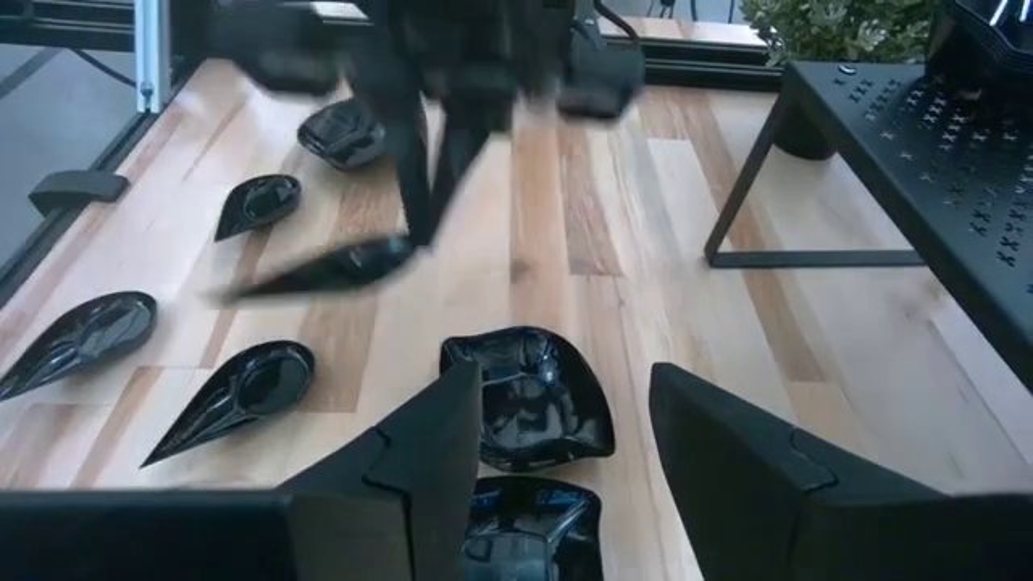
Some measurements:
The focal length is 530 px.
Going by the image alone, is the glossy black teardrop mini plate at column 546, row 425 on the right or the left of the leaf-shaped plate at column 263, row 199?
Right.
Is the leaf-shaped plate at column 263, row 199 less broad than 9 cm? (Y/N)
Y.
